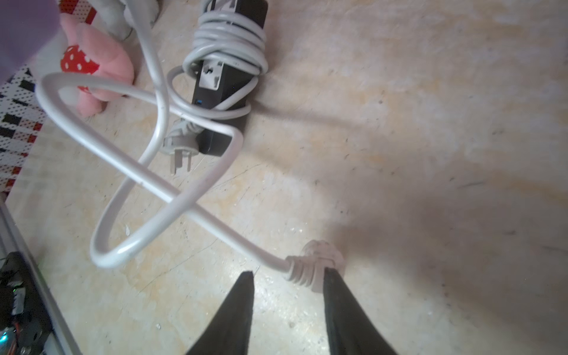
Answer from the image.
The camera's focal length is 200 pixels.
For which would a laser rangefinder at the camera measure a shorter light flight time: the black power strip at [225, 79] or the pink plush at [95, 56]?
the black power strip
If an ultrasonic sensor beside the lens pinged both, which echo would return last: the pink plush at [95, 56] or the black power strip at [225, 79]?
the pink plush
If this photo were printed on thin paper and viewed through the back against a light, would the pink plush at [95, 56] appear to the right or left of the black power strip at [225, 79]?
right
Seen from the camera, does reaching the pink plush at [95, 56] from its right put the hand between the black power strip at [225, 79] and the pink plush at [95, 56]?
yes
